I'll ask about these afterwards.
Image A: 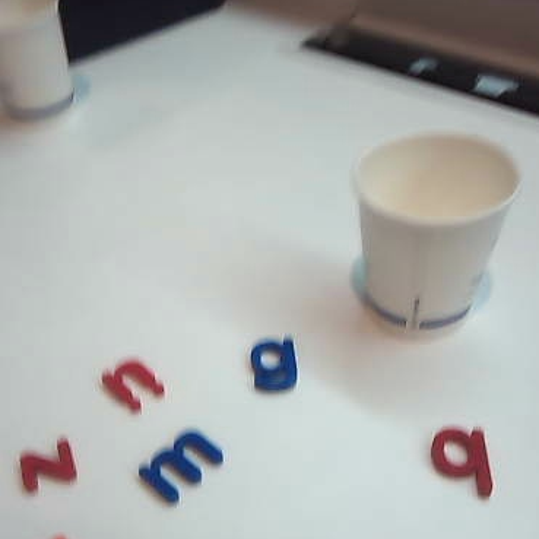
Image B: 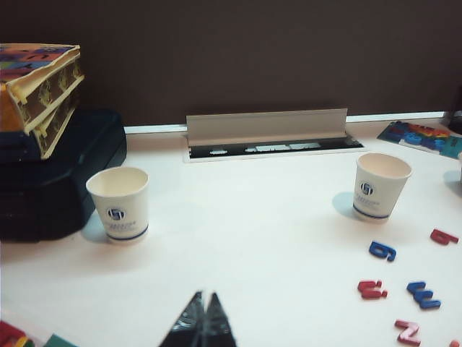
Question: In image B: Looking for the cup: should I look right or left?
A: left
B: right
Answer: B

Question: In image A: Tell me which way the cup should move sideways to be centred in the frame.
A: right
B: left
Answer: B

